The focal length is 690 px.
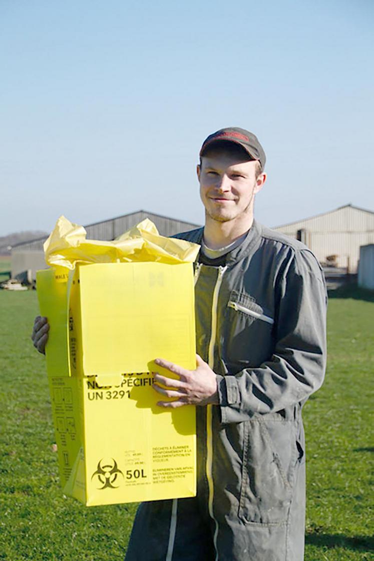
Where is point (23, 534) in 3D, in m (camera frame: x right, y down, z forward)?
(-1.13, 1.75, 4.73)

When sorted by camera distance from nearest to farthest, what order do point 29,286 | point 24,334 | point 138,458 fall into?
point 138,458
point 24,334
point 29,286

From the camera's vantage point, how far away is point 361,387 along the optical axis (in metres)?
10.1

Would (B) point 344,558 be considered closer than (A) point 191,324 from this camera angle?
No

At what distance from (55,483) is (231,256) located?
3721mm

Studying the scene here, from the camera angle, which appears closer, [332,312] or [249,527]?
[249,527]

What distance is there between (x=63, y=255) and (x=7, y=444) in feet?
15.8

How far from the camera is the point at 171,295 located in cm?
245

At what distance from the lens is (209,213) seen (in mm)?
2811

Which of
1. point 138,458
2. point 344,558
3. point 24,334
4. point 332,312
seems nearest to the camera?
point 138,458

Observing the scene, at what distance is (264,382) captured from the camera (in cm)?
252

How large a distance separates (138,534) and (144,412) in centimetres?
72

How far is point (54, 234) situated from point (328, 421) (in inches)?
241

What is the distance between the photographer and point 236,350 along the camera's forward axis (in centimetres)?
268

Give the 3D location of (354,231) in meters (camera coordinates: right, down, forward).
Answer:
(12.72, -3.73, 52.16)

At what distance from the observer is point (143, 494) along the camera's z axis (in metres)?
2.47

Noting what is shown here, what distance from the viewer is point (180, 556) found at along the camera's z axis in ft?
9.01

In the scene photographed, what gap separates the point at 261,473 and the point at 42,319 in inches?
40.8

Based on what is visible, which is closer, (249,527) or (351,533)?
(249,527)

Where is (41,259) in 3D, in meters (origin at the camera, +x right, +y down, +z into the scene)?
(-10.74, -1.55, 50.69)

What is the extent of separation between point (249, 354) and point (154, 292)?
0.50 m

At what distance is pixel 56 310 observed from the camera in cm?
262

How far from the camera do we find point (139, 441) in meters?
2.45
